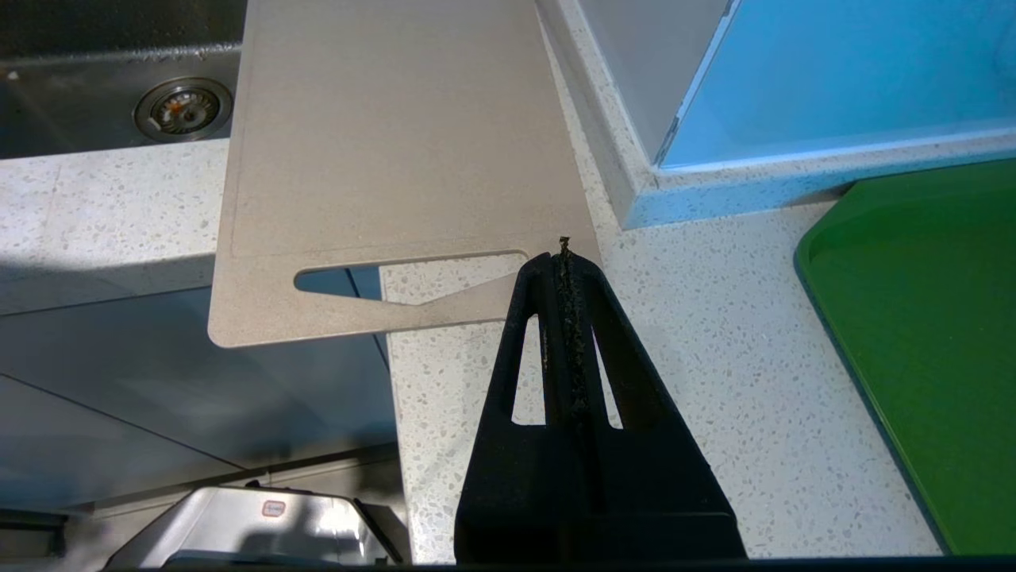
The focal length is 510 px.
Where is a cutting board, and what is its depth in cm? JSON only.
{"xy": [398, 136], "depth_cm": 35.7}
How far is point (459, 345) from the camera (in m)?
0.298
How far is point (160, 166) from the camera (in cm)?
33.9
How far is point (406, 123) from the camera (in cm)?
36.2
